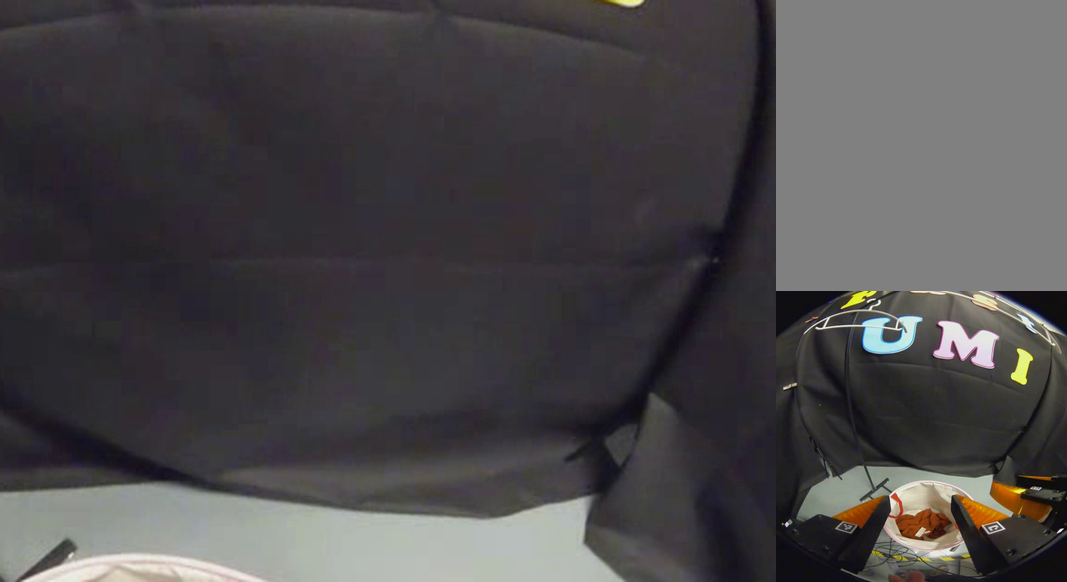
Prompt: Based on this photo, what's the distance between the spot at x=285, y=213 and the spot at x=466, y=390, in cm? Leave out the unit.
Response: 42.2

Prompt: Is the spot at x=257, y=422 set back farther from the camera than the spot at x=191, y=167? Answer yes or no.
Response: yes

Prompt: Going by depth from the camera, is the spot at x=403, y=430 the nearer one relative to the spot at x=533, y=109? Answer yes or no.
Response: no

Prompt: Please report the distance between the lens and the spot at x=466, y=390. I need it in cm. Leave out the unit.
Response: 88.5

